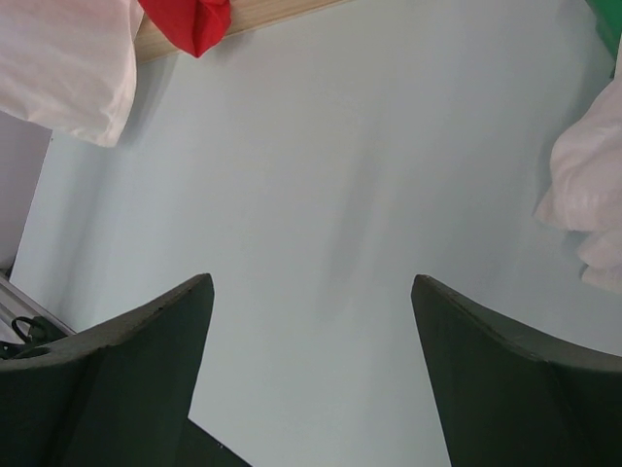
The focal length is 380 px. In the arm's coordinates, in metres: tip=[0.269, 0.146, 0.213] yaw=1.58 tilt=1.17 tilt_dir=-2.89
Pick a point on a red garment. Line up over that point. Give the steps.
Red garment: pixel (195, 24)
Where the gripper would land: (430, 299)
Gap right in the image: about -0.218 m
Gap up in the image: about 0.304 m
Image right, in the arm's axes = (cos(yaw), sin(yaw)) = (cos(1.58), sin(1.58)) = (-0.009, 1.000)
Image up, in the arm's axes = (-sin(yaw), cos(yaw)) = (-1.000, -0.009)
Move = gap right * image right + gap up * image up = -0.218 * (-0.009, 1.000) + 0.304 * (-1.000, -0.009) = (-0.302, -0.221) m
New position = tip + move = (0.269, 0.146) + (-0.302, -0.221) = (-0.033, -0.075) m
Length of the move = sqrt((-0.302)^2 + (-0.221)^2) = 0.374 m
Lined up before moving (within 0.02 m)? 0.374 >= 0.02, so no
